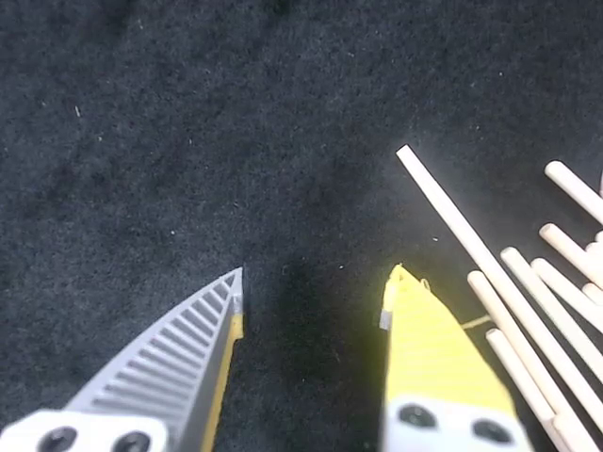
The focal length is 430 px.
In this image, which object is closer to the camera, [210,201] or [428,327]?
[428,327]

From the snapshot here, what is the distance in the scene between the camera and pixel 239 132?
0.147 m

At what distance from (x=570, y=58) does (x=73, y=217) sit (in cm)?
18.1

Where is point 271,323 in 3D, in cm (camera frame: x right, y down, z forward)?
(-0.6, 3.5, 14.7)

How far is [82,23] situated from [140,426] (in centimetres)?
13.4

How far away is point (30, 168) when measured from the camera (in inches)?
5.70

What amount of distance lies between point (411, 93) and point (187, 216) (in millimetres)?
88

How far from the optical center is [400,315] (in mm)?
109

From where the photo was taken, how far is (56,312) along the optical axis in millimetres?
145

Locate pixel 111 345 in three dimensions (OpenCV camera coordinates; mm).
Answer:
(-60, 42, 145)

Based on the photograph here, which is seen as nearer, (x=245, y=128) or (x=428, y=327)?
(x=428, y=327)

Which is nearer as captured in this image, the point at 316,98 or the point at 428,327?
the point at 428,327

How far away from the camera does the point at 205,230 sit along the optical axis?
0.482 feet

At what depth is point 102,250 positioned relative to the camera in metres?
0.146

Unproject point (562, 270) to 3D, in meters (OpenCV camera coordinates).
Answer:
(0.094, 0.017, 0.149)

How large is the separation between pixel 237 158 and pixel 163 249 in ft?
0.131

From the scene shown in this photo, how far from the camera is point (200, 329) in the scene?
0.099 m

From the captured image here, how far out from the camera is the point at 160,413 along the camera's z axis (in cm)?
7.5

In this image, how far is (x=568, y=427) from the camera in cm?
14.4

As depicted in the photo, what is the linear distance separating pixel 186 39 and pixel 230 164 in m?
0.045
